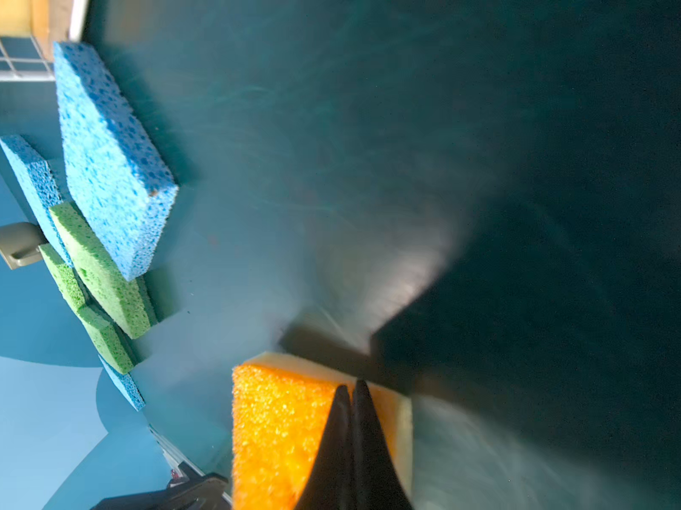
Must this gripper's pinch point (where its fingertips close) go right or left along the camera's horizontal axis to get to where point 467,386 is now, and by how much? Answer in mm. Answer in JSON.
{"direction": "right", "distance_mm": 35}

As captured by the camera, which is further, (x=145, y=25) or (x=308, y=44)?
(x=145, y=25)

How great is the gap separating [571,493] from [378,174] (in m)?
0.091

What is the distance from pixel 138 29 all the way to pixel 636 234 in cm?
16.0

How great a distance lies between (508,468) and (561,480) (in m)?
0.013

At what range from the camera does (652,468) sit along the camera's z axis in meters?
0.062

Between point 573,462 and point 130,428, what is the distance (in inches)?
34.19

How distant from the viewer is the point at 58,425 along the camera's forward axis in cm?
60.7

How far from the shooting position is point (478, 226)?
0.202 feet

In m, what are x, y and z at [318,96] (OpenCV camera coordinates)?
(-0.006, -0.039, 0.071)

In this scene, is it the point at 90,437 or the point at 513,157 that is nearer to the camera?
the point at 513,157

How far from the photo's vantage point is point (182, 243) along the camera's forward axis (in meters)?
0.162

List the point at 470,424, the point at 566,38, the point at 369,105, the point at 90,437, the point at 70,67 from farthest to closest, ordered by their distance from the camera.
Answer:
the point at 90,437 → the point at 70,67 → the point at 470,424 → the point at 369,105 → the point at 566,38

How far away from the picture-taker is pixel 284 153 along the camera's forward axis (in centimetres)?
8.7

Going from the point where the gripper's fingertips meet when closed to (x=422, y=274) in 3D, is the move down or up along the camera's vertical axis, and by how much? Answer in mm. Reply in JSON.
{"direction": "up", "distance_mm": 39}

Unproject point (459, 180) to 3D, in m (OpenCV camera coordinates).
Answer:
(0.025, -0.015, 0.060)

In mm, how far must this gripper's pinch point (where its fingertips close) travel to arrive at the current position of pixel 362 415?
18

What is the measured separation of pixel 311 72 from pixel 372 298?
0.062 metres

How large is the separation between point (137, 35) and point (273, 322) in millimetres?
122

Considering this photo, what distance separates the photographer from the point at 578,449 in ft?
0.229

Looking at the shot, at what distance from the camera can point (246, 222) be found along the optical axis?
11.5 centimetres

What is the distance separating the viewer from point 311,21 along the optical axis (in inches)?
2.52

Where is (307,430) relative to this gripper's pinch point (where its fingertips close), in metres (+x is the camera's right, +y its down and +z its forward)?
(-0.013, 0.015, 0.009)

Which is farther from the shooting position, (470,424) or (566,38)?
(470,424)

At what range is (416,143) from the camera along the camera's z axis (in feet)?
0.203

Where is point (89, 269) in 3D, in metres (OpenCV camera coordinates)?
(-0.208, 0.011, 0.243)

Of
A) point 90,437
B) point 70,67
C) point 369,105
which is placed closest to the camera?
point 369,105
